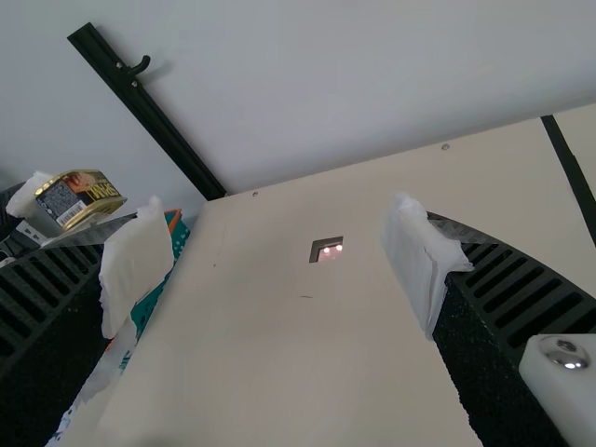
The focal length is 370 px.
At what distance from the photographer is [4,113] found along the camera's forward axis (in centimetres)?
93.7

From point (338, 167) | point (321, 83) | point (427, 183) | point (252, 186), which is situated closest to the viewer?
point (427, 183)

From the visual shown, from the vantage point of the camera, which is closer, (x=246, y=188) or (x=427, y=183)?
(x=427, y=183)

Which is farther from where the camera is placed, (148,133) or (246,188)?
(246,188)

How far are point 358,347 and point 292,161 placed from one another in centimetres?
50.0

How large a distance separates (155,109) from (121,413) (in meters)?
0.61

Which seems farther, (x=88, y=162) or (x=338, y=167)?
(x=88, y=162)

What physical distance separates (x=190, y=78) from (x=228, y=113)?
105 mm

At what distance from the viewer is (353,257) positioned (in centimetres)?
62.3

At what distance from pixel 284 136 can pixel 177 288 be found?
410 millimetres

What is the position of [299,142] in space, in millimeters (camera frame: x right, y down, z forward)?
(1, -183, 837)

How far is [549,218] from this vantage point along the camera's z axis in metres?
0.50

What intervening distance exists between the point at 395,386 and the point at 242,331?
0.909 ft

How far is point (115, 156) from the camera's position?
3.230ft

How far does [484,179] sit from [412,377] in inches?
13.50

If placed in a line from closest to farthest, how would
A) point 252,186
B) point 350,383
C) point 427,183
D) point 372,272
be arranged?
point 350,383, point 372,272, point 427,183, point 252,186

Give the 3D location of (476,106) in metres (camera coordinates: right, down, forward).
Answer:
(0.339, -0.222, 0.693)

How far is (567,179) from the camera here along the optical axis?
530 mm

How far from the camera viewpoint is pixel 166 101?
823 millimetres

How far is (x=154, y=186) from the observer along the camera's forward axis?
104.6 centimetres

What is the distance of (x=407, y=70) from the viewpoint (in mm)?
671

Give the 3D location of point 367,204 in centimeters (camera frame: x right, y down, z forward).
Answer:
(12.9, -3.5, 68.9)

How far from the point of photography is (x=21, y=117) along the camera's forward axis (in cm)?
94.0
